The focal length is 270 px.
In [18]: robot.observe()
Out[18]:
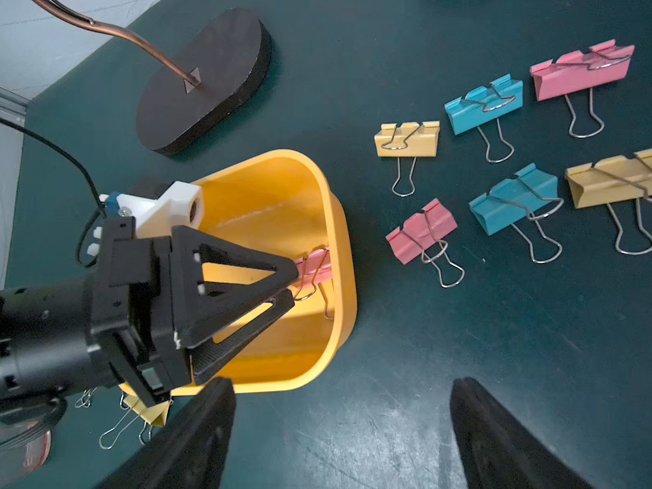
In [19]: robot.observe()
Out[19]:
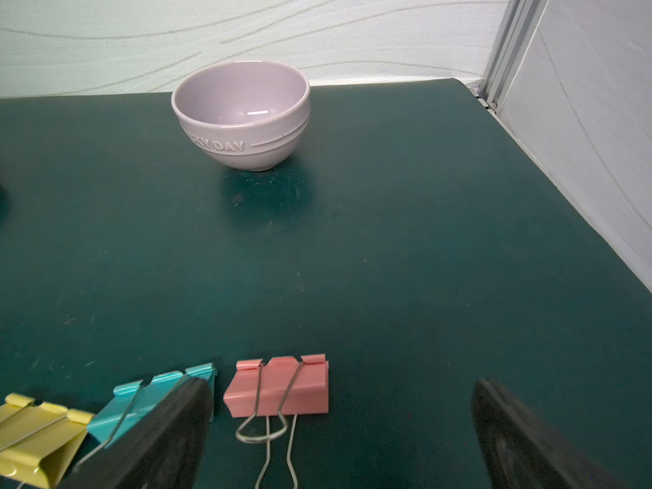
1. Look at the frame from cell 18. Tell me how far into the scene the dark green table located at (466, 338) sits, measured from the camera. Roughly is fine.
About 21 centimetres.
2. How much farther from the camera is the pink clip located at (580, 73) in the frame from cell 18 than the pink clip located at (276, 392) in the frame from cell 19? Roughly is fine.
5 centimetres.
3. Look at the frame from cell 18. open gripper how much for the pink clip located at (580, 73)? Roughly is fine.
About 3 centimetres.
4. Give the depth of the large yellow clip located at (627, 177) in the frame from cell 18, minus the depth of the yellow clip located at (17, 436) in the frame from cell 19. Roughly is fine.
4 centimetres.
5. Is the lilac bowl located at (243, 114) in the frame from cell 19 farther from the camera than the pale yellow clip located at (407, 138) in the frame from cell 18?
Yes.
